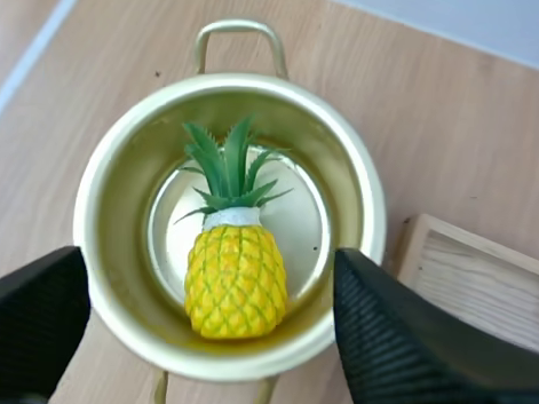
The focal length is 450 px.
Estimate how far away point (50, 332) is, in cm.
9.7
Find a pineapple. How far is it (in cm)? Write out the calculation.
Position in the image: (236, 274)
Edges: (234, 127), (236, 338)
Size in pixels = √((236 - 234)² + (338 - 127)²) = 211 px
Real size ≈ 12.0 cm
Depth = focal length · real size / size in pixels = 450 · 12.0 / 211 = 25.6 cm
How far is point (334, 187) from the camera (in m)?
0.28
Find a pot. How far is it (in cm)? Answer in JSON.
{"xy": [134, 196], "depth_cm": 28.3}
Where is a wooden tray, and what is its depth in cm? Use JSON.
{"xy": [502, 291], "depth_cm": 27.4}
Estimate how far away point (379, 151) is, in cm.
31.9
